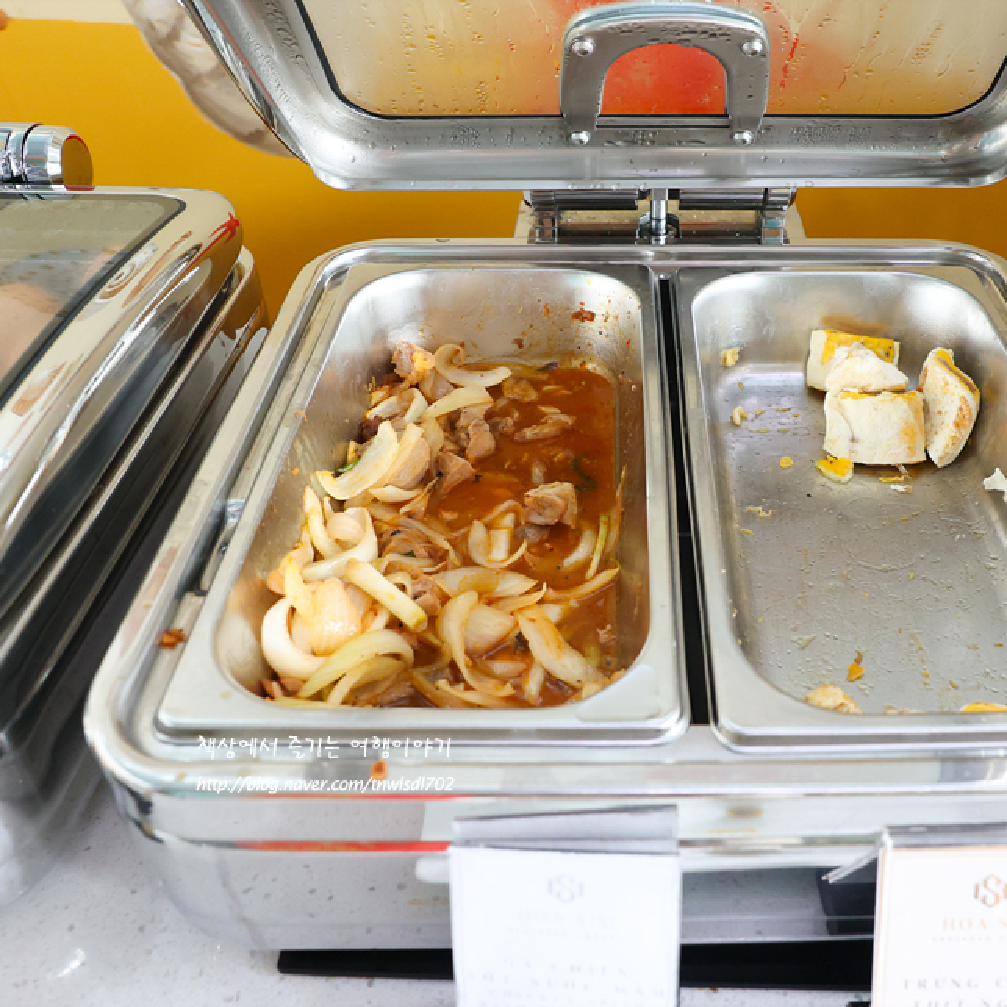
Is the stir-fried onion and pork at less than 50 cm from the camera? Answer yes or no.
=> No.
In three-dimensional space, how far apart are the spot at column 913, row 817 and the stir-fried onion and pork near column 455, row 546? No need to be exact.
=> 37 cm.
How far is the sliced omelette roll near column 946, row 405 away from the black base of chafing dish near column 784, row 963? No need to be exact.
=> 43 cm.
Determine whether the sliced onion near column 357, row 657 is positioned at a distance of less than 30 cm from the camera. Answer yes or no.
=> No.
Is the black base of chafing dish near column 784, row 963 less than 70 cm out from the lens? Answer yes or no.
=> Yes.
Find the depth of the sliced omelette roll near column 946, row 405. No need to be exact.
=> 81 cm.
